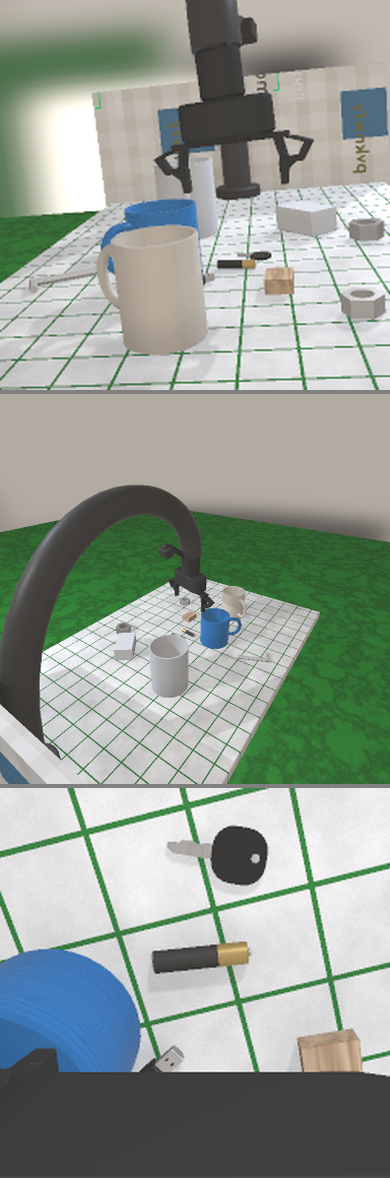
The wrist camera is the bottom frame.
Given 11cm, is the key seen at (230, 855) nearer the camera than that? no
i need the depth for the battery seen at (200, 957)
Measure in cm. about 25.3cm
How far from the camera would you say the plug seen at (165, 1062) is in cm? about 26.9cm
